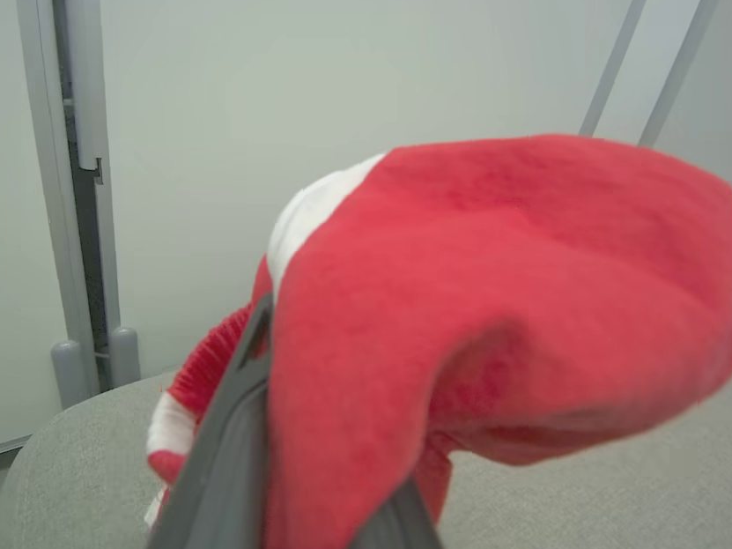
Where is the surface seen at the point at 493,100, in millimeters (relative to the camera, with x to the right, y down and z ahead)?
(240, -333, 871)

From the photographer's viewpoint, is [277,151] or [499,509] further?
[277,151]

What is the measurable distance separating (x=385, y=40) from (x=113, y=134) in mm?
410

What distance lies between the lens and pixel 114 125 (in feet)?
1.536

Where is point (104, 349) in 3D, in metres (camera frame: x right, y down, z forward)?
(-0.397, 0.114, 0.600)

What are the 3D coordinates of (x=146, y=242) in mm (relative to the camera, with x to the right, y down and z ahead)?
(-307, -45, 565)

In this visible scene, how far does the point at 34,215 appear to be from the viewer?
18.01 inches

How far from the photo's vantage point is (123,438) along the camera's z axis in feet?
1.006

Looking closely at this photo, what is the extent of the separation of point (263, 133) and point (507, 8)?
48.8 cm

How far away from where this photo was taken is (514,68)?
2.824 feet

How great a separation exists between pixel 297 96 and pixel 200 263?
284 mm

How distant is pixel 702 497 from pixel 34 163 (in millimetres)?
720

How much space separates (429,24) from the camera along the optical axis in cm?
68.2

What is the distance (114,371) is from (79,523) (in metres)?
0.429

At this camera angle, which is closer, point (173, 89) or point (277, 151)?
point (173, 89)

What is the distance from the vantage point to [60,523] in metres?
0.246

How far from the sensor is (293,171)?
2.165ft

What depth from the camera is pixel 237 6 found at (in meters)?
0.492

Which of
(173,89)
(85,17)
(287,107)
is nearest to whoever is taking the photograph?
(85,17)

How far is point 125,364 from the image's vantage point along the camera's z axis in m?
0.630

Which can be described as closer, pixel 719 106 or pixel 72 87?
pixel 72 87

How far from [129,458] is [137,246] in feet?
1.153

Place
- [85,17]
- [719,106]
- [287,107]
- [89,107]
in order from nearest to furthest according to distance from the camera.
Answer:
[85,17], [89,107], [287,107], [719,106]
